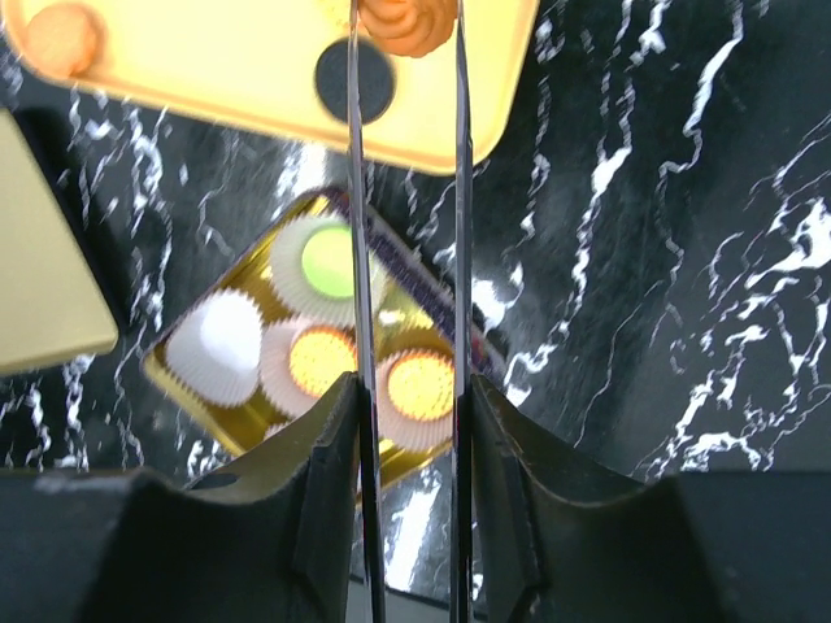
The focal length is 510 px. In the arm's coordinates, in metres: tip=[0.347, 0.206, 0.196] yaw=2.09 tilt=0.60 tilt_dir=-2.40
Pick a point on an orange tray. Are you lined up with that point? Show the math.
Orange tray: pixel (231, 64)
Going straight down, the gripper lands at: (462, 265)
Error right in the picture: about -0.137 m
Error up in the picture: about 0.121 m
Picture right, in the arm's axes = (cos(yaw), sin(yaw)) = (cos(2.09), sin(2.09)) = (-0.496, 0.868)
Picture up, in the arm's axes = (-sin(yaw), cos(yaw)) = (-0.868, -0.496)
Move = error right * picture right + error up * picture up = -0.137 * (-0.496, 0.868) + 0.121 * (-0.868, -0.496) = (-0.037, -0.179) m
New position = tip + move = (0.347, 0.206) + (-0.037, -0.179) = (0.310, 0.027) m
Distance to move = sqrt((-0.037)^2 + (-0.179)^2) = 0.183 m
Lined up (within 0.02 m)? 0.183 >= 0.02, so no
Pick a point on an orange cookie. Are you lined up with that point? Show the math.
Orange cookie: pixel (61, 38)
Going straight down, the gripper lands at: (462, 265)
Error right in the picture: about -0.232 m
Error up in the picture: about 0.135 m
Picture right, in the arm's axes = (cos(yaw), sin(yaw)) = (cos(2.09), sin(2.09)) = (-0.496, 0.868)
Picture up, in the arm's axes = (-sin(yaw), cos(yaw)) = (-0.868, -0.496)
Move = error right * picture right + error up * picture up = -0.232 * (-0.496, 0.868) + 0.135 * (-0.868, -0.496) = (-0.002, -0.268) m
New position = tip + move = (0.347, 0.206) + (-0.002, -0.268) = (0.345, -0.062) m
Distance to move = sqrt((-0.002)^2 + (-0.268)^2) = 0.268 m
Lined up (within 0.02 m)? 0.268 >= 0.02, so no
